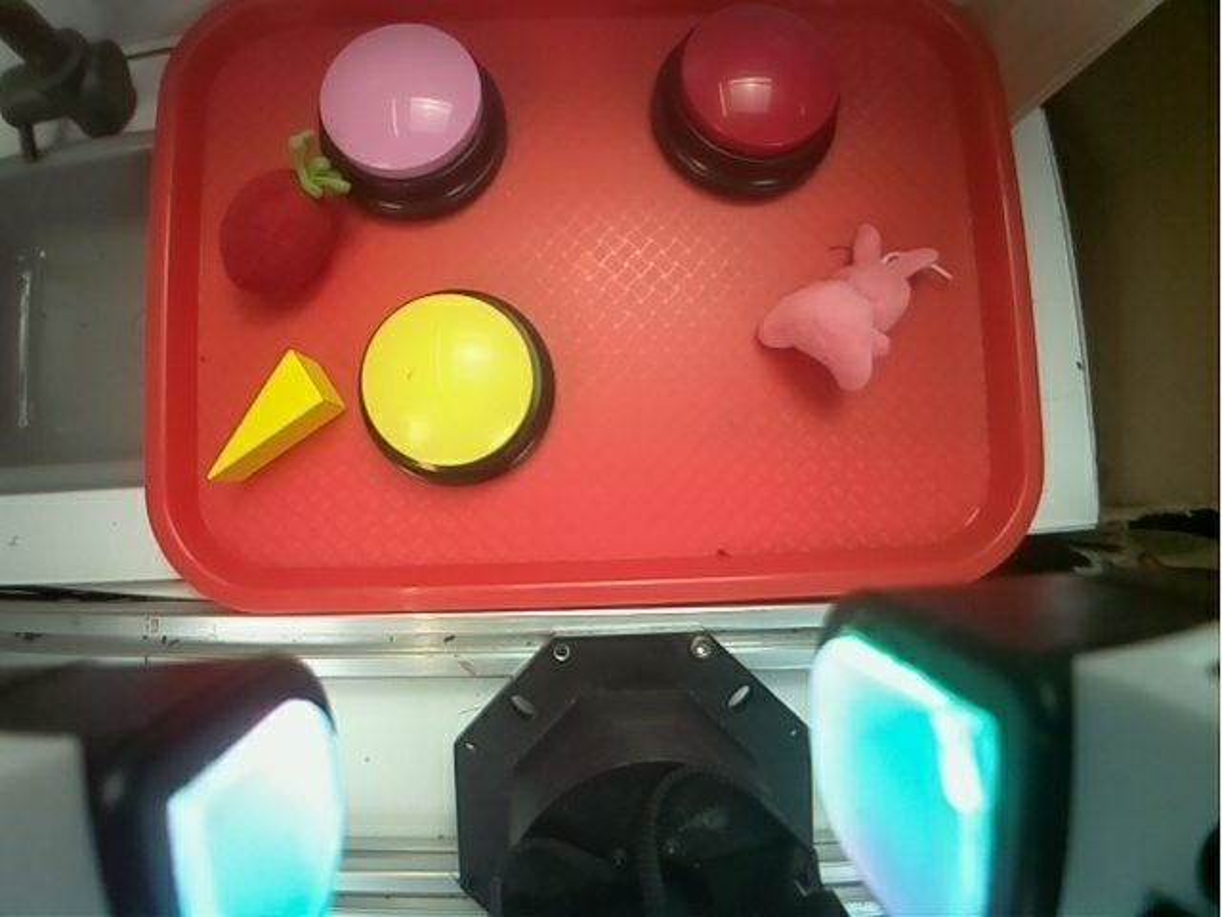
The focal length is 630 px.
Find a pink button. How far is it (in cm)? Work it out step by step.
Location: (401, 106)
Endpoints: (319, 102), (484, 102)
Apparent size = 484 - 319 = 165 px
True size ≈ 7.2 cm
Depth = focal length · true size / apparent size = 630 · 7.2 / 165 = 27.5 cm
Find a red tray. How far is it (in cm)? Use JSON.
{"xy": [611, 554], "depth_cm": 28.9}
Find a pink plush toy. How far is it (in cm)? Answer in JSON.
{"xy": [846, 314], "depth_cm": 25.6}
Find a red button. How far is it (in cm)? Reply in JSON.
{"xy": [751, 86], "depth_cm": 26.4}
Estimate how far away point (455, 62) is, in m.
0.267
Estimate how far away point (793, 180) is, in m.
0.291
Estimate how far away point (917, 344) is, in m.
0.295
